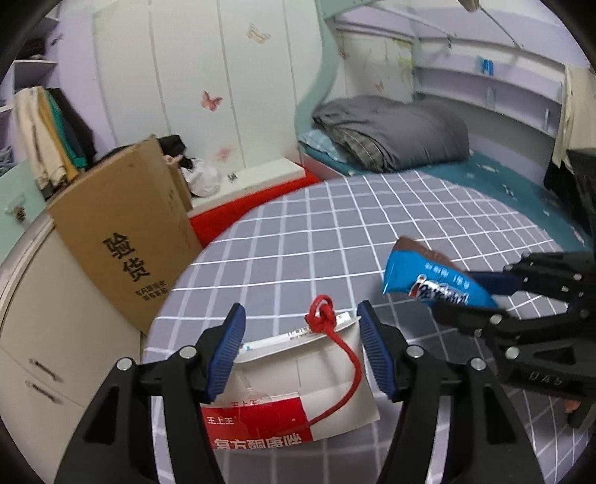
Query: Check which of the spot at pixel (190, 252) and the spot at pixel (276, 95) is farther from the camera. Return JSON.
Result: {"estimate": "spot at pixel (276, 95)"}
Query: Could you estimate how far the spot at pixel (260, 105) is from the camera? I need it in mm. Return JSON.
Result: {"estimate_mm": 1182}
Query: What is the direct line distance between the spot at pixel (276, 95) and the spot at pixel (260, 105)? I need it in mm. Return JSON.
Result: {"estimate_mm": 120}
